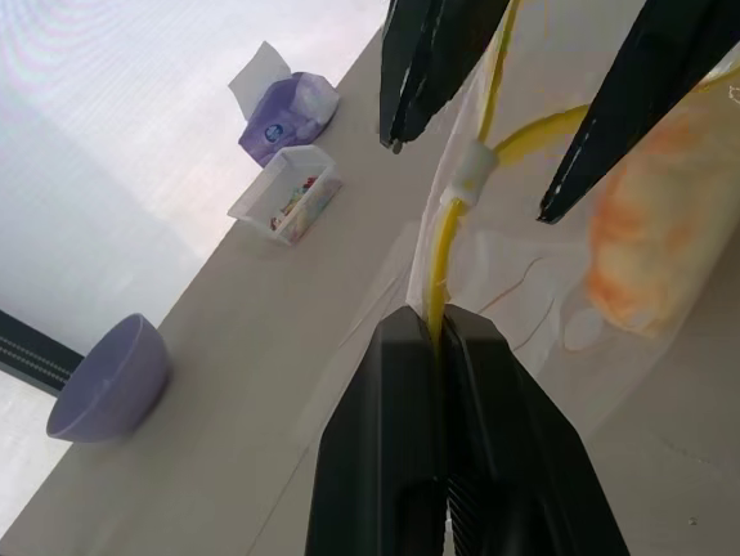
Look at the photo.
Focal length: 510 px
**Give me the range from the camera to the spot at pixel 41,372. A rough figure will do.**
The estimated depth of the spot at pixel 41,372 from the camera is 721 mm.

**How far apart, point to point, are the spot at pixel 654,475 and the spot at pixel 364,375? A rough figure will do.**
As the crow flies, the spot at pixel 654,475 to the spot at pixel 364,375 is 147 mm.

**how far between the spot at pixel 703,44 and the spot at pixel 678,469
A rough figure will do.**
The spot at pixel 703,44 and the spot at pixel 678,469 are 146 mm apart.

**Given the spot at pixel 364,375 and the spot at pixel 654,475, return the one farther from the camera.**
Seen from the camera, of the spot at pixel 364,375 and the spot at pixel 654,475 the further one is the spot at pixel 654,475.

**Please tell me the depth of the spot at pixel 507,400 as seen from the camera. A rough figure will do.**
The range from the camera to the spot at pixel 507,400 is 66 mm.

**How far does the camera sit from the spot at pixel 703,44? A rough figure will do.**
In this image, the depth of the spot at pixel 703,44 is roughly 71 mm.

